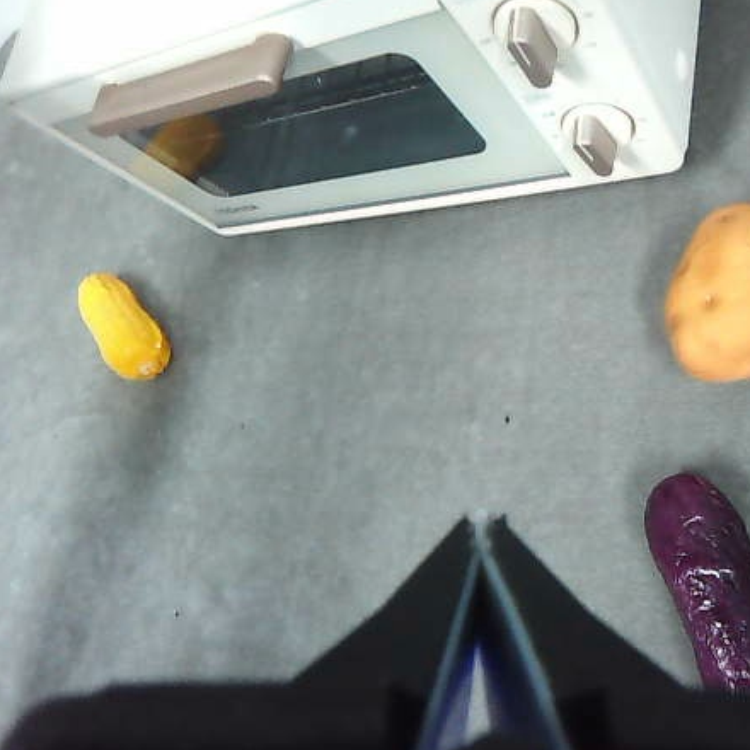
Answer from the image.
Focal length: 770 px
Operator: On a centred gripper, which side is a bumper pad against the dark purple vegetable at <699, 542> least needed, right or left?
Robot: Left
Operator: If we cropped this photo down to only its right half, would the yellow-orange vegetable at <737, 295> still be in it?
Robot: Yes
